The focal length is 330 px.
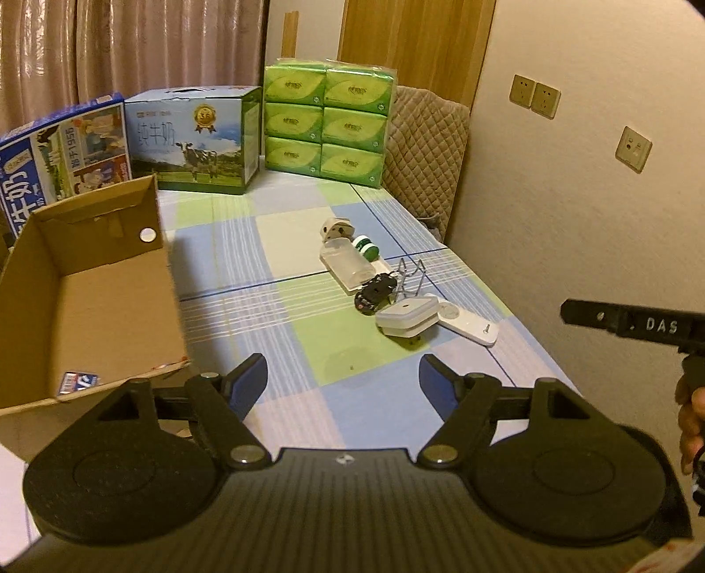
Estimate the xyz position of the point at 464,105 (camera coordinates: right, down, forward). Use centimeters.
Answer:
(39.1, -57.2, 92.3)

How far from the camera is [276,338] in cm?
38.2

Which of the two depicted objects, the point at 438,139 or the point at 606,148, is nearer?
the point at 606,148

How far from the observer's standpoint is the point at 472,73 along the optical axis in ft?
2.788

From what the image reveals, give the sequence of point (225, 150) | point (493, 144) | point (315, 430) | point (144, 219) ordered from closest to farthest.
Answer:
point (315, 430) → point (144, 219) → point (225, 150) → point (493, 144)

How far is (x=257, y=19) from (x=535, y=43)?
114.6 cm

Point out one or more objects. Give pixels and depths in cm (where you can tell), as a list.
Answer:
- open cardboard box [165, 275]
- clear bottle [347, 264]
- white remote [466, 324]: 41.3 cm
- small packet [79, 381]: 24.9 cm
- white plug adapter [336, 229]: 50.6 cm

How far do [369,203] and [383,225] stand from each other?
0.082m

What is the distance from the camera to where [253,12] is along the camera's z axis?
3.511ft

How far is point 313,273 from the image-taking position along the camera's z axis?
0.476 meters

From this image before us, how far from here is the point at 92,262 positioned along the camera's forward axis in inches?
16.02

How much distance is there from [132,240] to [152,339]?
183 millimetres

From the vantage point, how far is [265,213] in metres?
0.579

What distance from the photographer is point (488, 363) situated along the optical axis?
384mm

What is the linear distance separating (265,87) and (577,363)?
1.098 m

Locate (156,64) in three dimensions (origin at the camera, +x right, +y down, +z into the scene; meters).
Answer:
(-0.826, -0.946, 1.040)

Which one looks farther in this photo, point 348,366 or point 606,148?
point 606,148

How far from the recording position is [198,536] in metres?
0.036
